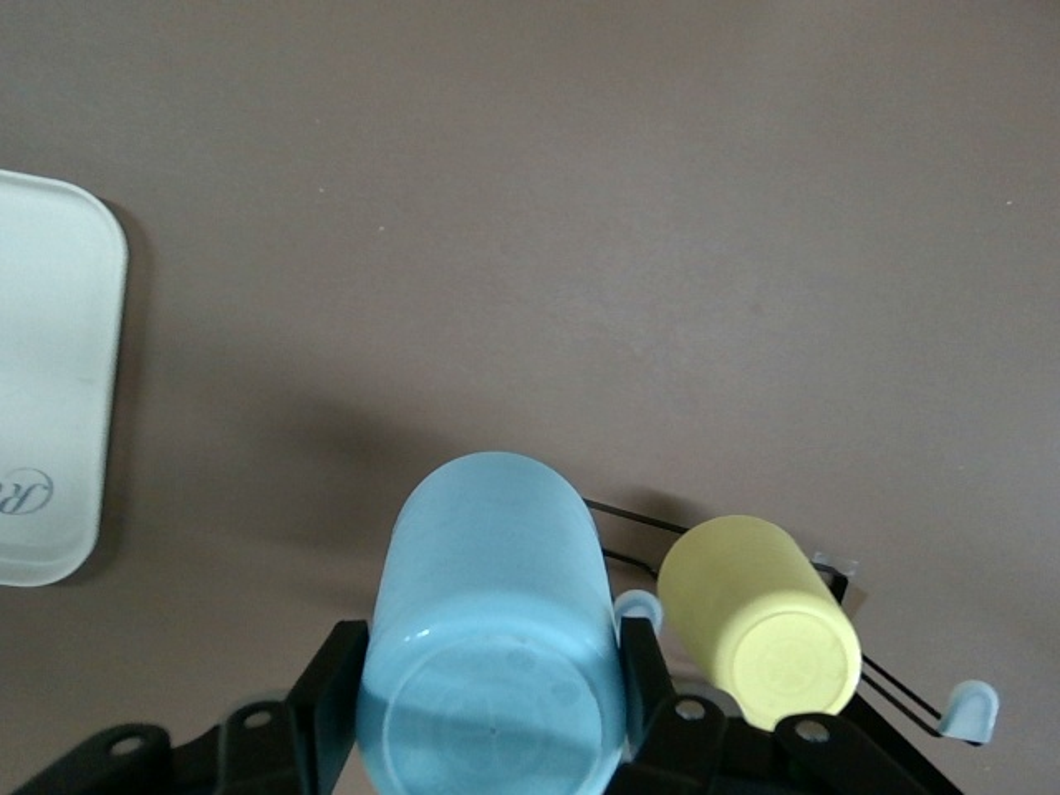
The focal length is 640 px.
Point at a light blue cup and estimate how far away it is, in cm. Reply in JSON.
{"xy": [491, 686], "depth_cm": 13.0}
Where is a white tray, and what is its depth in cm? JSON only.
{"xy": [60, 239], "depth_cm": 34.1}
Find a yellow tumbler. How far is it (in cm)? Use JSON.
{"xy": [749, 605], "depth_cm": 24.2}
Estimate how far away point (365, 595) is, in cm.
38.5
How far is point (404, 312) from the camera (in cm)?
36.8
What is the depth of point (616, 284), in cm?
37.8
